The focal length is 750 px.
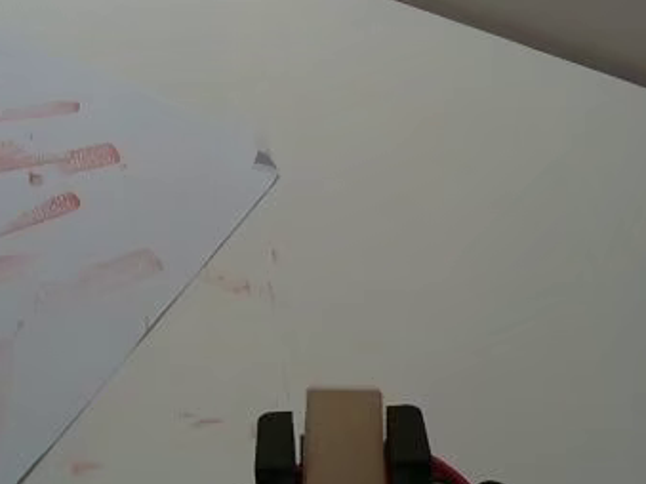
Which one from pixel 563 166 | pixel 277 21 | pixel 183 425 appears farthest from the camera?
pixel 277 21

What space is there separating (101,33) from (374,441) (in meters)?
0.247

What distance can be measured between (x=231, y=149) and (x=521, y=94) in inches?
5.09

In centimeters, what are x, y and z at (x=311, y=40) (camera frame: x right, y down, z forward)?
(-0.5, -9.1, 33.9)

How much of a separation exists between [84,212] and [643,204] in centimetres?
21.1

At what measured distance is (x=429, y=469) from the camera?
152 mm

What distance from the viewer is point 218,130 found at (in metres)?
0.299

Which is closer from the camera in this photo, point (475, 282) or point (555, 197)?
point (475, 282)

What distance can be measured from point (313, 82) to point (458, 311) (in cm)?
12.4

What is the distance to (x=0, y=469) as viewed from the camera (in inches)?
8.23

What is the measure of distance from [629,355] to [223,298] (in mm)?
136

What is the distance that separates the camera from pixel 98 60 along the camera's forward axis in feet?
1.056

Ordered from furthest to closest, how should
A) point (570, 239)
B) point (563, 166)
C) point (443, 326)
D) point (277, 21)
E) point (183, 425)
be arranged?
point (277, 21) → point (563, 166) → point (570, 239) → point (443, 326) → point (183, 425)

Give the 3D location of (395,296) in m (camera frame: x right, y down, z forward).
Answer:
(0.025, 0.019, 0.256)

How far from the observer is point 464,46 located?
0.344m

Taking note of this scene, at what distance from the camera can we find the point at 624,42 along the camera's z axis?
0.340 meters

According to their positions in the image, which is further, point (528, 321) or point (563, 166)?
point (563, 166)

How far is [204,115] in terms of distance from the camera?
0.304 metres

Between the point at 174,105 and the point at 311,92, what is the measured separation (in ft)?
0.189

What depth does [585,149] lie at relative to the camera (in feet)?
1.005

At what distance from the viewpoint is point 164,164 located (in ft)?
0.940

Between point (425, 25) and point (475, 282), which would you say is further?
point (425, 25)

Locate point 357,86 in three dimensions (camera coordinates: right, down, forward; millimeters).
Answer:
(15, -67, 322)
